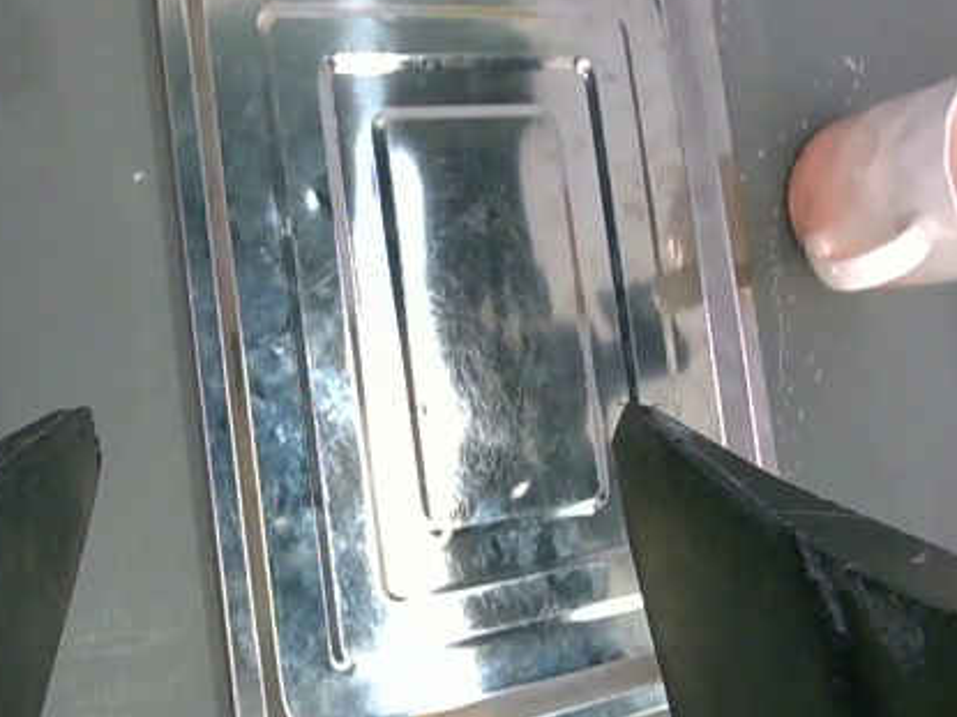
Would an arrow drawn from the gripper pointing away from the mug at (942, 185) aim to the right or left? Left.
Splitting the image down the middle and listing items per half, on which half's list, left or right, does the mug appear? Right.
